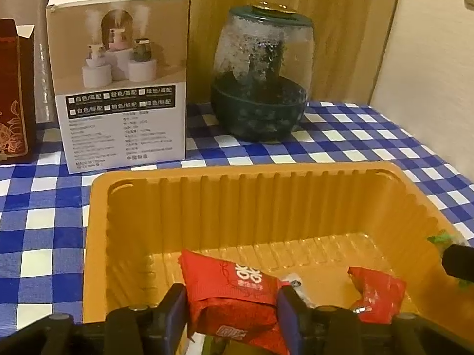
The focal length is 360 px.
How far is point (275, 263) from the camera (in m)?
0.295
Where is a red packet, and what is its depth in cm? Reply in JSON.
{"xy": [231, 297], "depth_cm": 14.4}
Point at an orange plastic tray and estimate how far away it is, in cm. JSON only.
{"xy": [310, 220], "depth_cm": 31.4}
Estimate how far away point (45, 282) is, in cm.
24.7
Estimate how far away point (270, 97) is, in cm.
40.7
